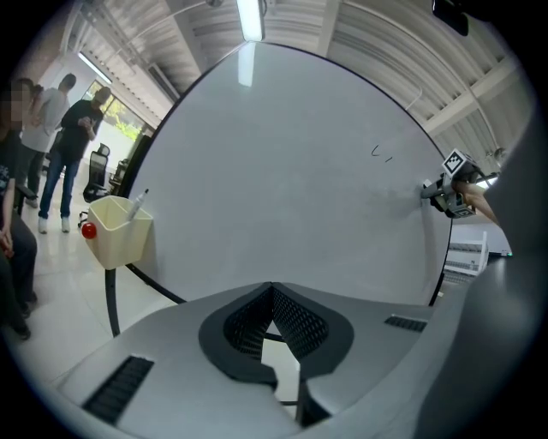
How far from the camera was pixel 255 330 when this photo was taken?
0.077m

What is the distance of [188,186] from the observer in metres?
0.233

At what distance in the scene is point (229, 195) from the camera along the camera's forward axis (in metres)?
0.239

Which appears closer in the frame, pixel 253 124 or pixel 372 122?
pixel 253 124

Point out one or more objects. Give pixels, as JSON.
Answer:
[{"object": "pen", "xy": [139, 201]}]

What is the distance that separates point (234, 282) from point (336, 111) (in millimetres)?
479

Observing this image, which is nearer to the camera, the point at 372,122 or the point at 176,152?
the point at 176,152

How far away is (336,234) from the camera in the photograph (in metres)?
0.254

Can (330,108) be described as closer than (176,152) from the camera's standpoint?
No

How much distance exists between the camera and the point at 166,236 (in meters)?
0.226

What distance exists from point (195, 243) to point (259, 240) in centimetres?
12.8

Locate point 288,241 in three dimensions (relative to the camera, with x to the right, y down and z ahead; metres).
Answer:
(0.028, 0.043, 0.245)

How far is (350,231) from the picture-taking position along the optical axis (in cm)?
25.7

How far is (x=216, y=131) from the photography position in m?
0.241

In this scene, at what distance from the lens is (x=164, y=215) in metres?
0.227

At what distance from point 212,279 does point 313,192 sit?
0.887 feet

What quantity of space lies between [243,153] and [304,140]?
13.5cm

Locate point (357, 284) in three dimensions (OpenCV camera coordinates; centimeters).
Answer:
(19.8, 15.5, 25.6)
